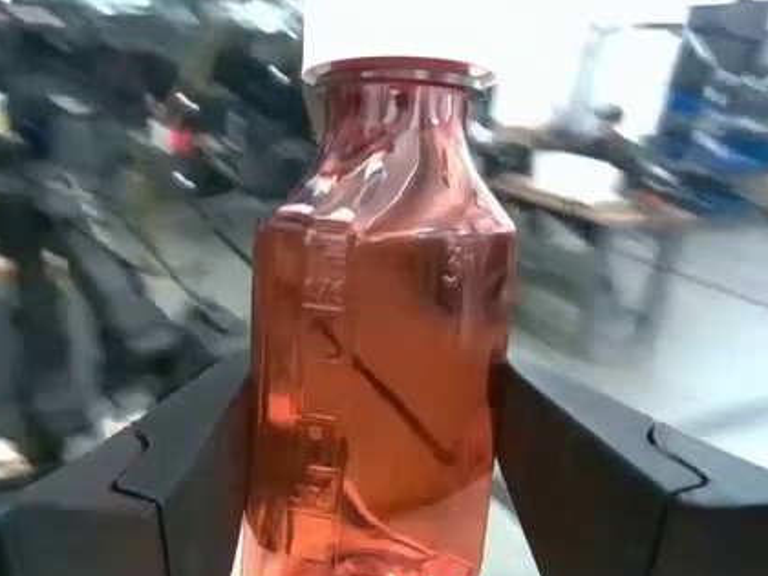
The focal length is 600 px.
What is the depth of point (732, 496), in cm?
5.7
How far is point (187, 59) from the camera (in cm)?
365.1
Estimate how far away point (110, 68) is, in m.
3.477
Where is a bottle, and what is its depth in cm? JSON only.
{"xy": [386, 240], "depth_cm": 8.5}
